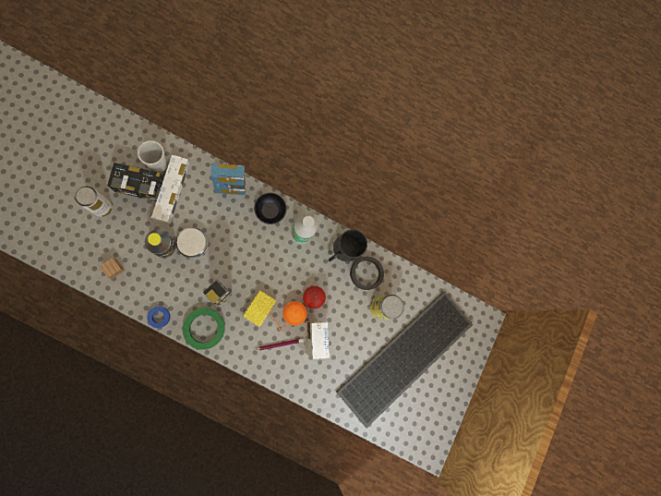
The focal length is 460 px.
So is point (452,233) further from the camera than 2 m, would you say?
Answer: Yes.
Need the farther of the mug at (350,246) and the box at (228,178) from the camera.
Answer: The mug.
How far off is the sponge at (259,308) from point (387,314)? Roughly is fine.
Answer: Approximately 0.3 m.
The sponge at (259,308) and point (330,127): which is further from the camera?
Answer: Point (330,127).
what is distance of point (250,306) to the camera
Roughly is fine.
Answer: Approximately 1.3 m.
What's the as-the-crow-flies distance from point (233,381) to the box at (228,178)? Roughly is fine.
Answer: Approximately 1.2 m.
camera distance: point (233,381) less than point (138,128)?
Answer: No.
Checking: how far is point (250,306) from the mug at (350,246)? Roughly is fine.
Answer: Approximately 0.3 m.
